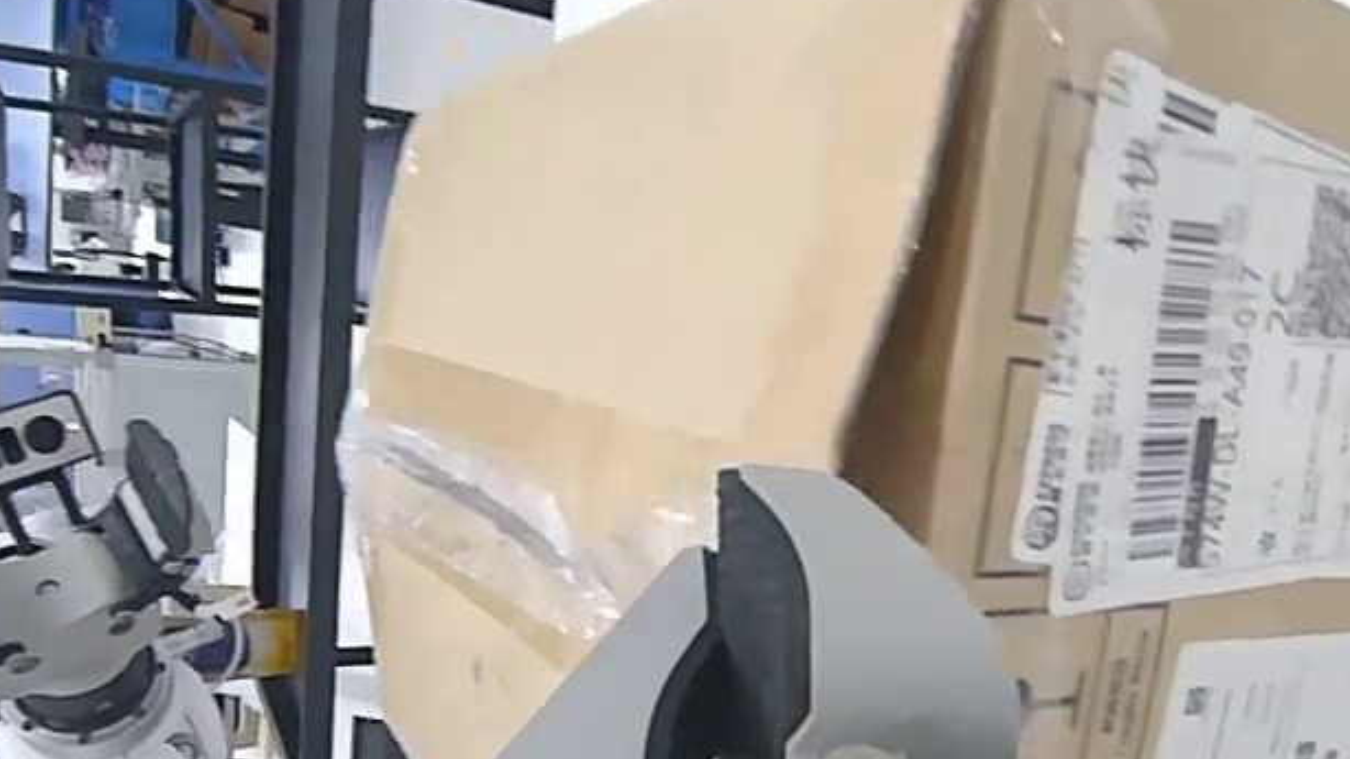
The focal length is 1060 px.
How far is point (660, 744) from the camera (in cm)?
9.5
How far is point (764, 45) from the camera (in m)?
0.175
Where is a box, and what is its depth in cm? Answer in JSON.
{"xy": [992, 201], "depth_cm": 14.1}
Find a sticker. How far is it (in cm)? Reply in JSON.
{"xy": [1265, 337], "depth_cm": 17.7}
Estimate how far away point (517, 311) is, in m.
0.250
